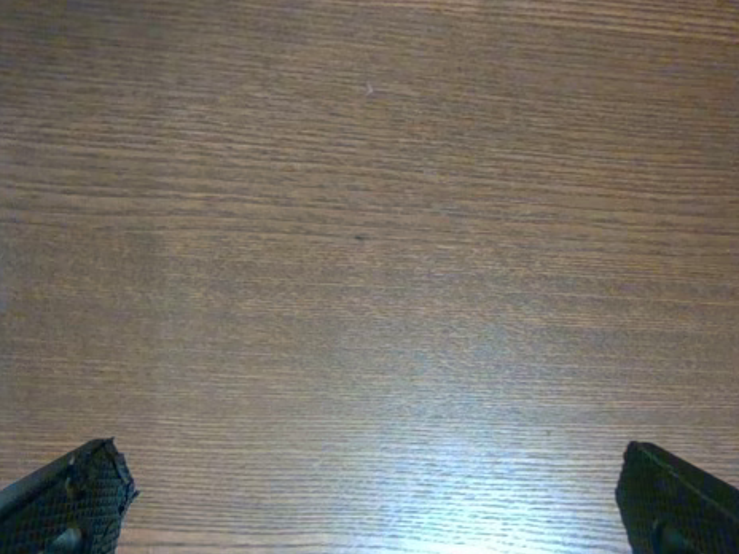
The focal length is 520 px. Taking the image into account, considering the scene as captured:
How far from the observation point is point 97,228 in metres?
0.226

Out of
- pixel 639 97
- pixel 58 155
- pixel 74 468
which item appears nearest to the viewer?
pixel 74 468

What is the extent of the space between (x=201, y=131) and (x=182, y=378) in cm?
11.1

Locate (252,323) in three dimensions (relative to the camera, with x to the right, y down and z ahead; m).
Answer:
(-0.054, 0.021, 0.236)

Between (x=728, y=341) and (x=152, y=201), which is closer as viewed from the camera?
(x=152, y=201)

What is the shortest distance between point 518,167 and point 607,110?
2.03 inches

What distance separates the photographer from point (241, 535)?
0.244m

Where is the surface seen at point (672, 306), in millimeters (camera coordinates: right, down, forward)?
(151, 15, 256)

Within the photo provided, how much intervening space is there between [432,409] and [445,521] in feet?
0.188

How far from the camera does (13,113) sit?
21.9 cm

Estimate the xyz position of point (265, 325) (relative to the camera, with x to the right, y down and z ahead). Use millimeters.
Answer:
(-48, 22, 237)

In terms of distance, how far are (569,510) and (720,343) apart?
0.375ft

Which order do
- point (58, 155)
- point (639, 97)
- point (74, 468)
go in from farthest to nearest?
point (639, 97) → point (58, 155) → point (74, 468)

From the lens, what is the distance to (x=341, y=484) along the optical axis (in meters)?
0.247

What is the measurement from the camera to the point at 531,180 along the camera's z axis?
24.4cm

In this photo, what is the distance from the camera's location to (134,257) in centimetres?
22.9

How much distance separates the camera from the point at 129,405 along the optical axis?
9.21 inches

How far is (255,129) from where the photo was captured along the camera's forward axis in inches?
9.03

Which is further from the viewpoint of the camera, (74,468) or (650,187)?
(650,187)

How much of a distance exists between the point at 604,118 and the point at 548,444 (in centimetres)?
16.1

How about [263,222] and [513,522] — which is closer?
[263,222]

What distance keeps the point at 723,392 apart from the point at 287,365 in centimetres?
22.1

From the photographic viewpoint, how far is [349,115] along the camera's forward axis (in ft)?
0.764
